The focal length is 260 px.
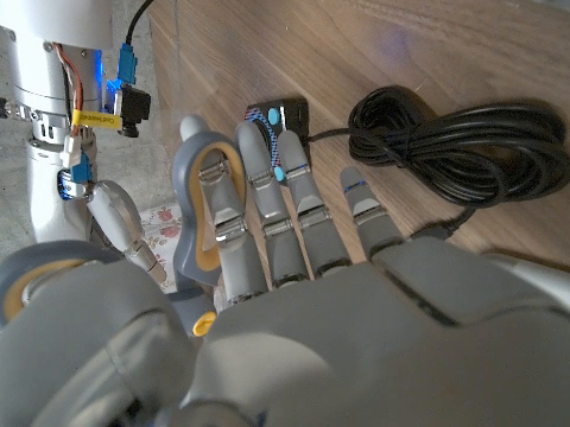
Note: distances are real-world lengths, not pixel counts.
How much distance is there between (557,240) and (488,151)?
58 millimetres

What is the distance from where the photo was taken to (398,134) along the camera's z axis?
188mm

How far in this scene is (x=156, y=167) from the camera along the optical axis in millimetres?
983

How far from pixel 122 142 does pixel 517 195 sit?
0.987 metres

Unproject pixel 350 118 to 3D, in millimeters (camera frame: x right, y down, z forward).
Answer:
(52, -72, 229)

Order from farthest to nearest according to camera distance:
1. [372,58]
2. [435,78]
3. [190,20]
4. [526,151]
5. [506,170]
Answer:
[190,20] → [372,58] → [435,78] → [506,170] → [526,151]

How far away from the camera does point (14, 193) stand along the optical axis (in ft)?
2.377

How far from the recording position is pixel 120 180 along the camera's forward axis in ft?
3.029

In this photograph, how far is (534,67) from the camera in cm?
15.9

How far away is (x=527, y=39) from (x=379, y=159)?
8.6 cm

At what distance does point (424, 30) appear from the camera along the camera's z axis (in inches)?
7.58

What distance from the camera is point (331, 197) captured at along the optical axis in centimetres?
30.5

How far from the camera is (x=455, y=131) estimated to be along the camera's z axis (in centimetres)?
16.0

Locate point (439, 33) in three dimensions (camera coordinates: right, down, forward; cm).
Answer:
(9.6, -10.5, 18.6)

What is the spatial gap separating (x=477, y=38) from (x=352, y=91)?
0.302 feet

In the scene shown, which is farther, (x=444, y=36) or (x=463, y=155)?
(x=444, y=36)

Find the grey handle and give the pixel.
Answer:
[194, 202]

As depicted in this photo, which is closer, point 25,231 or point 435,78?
point 435,78
